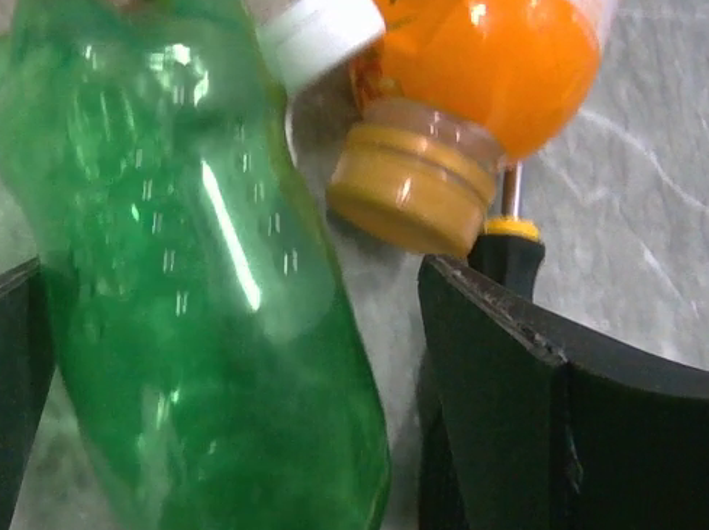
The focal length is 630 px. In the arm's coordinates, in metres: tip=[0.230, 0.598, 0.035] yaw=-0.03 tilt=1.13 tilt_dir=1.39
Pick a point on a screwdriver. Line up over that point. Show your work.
Screwdriver: pixel (506, 254)
Going straight down, the gripper lands at: (243, 271)
Offset right in the picture ~ 0.076 m
Offset up in the picture ~ 0.007 m
Picture right, in the arm's axes = (cos(yaw), sin(yaw)) = (cos(-0.03), sin(-0.03)) = (1.000, -0.030)
Picture up, in the arm's axes = (-sin(yaw), cos(yaw)) = (0.030, 1.000)
Move = offset right * picture right + offset up * picture up = 0.076 * (1.000, -0.030) + 0.007 * (0.030, 1.000) = (0.076, 0.005) m
Target = tip + move = (0.230, 0.598) + (0.076, 0.005) = (0.306, 0.603) m
Distance to move = sqrt(0.076**2 + 0.005**2) = 0.076 m
Lined up already (within 0.02 m)? 0.076 >= 0.02, so no
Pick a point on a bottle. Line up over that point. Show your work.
Bottle: pixel (216, 369)
Going straight down, the gripper lands at: (243, 271)
Offset right in the picture ~ -0.013 m
Offset up in the picture ~ -0.021 m
Picture right, in the arm's axes = (cos(yaw), sin(yaw)) = (cos(-0.03), sin(-0.03)) = (1.000, -0.030)
Picture up, in the arm's axes = (-sin(yaw), cos(yaw)) = (0.030, 1.000)
Move = offset right * picture right + offset up * picture up = -0.013 * (1.000, -0.030) + (-0.021) * (0.030, 1.000) = (-0.014, -0.021) m
Target = tip + move = (0.230, 0.598) + (-0.014, -0.021) = (0.216, 0.577) m
Distance to move = sqrt((-0.014)**2 + (-0.021)**2) = 0.025 m
Lined up already (within 0.02 m)? 0.025 >= 0.02, so no
